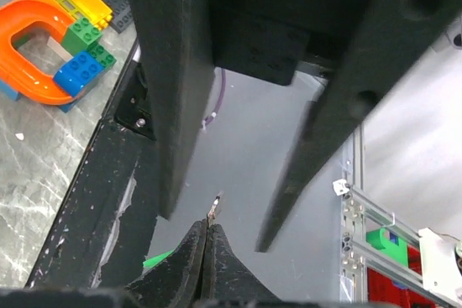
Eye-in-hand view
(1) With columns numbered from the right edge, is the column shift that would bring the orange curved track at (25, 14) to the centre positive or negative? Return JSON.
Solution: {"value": "negative"}
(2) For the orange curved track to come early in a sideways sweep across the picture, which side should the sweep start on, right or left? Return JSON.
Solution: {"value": "left"}
